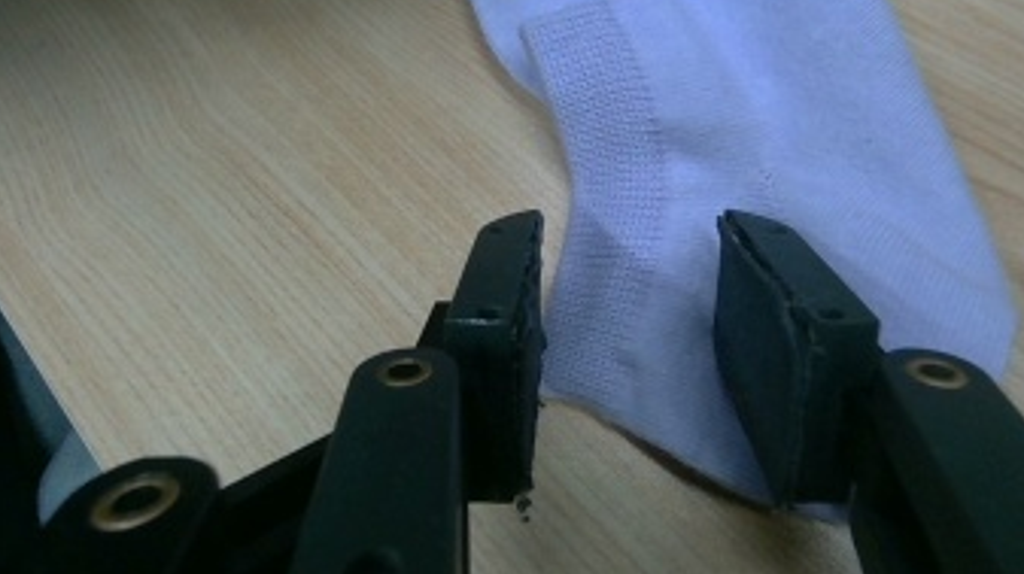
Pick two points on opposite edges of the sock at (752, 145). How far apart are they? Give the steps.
Real size ≈ 5.4 cm
Opposite edges: (573, 218), (920, 78)
Size in pixels = √((920 - 573)² + (218 - 78)²) = 374 px
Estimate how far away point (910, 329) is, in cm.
8.2
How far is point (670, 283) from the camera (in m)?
0.093
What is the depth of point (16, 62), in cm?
15.2
